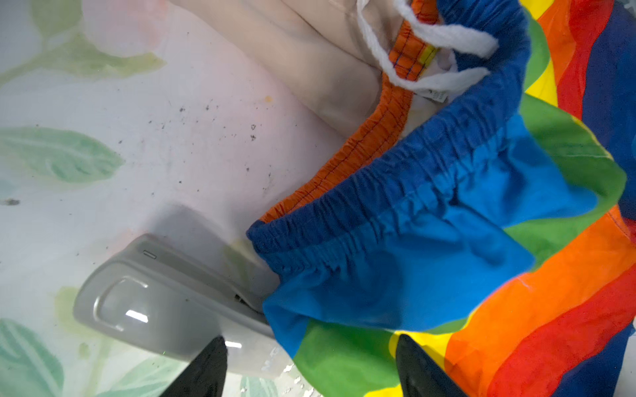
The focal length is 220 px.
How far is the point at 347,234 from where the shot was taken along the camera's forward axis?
0.309 feet

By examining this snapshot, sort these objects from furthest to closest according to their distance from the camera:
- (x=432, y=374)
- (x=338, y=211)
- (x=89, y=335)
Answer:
(x=89, y=335) → (x=338, y=211) → (x=432, y=374)

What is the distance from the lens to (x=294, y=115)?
0.152 m

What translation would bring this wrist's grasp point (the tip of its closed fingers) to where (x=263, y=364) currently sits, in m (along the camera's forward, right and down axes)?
(0.025, -0.024, 0.024)

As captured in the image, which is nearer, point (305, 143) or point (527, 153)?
point (527, 153)

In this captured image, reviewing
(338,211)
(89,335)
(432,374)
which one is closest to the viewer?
(432,374)

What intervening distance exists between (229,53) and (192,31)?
0.022 m

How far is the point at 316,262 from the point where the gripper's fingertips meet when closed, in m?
0.032

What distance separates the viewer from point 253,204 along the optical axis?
146mm

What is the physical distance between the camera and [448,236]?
0.285 feet

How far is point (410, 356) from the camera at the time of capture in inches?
3.06

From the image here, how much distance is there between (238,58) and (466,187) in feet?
0.473

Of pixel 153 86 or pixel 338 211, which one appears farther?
pixel 153 86

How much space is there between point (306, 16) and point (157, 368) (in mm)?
211

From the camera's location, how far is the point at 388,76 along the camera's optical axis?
0.133m

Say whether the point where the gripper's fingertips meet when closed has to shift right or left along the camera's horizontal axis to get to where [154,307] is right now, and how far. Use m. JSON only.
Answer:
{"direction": "left", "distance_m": 0.065}

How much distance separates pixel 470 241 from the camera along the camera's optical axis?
8.6cm

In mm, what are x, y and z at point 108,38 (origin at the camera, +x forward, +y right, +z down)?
(119, -108, -88)

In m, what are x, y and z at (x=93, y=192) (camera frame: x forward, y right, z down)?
(0.119, -0.116, -0.012)

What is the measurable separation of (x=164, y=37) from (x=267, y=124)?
70mm

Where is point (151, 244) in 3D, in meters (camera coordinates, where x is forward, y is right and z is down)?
(0.122, -0.087, 0.015)

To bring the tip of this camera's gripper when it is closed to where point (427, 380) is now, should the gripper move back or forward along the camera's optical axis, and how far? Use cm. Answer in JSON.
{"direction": "back", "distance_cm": 2.7}

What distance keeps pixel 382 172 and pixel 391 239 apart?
26mm

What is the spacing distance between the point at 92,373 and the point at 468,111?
21.3cm

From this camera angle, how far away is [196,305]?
10.0 cm

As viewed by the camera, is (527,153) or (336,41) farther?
(336,41)

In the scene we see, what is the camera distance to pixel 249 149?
0.471 ft
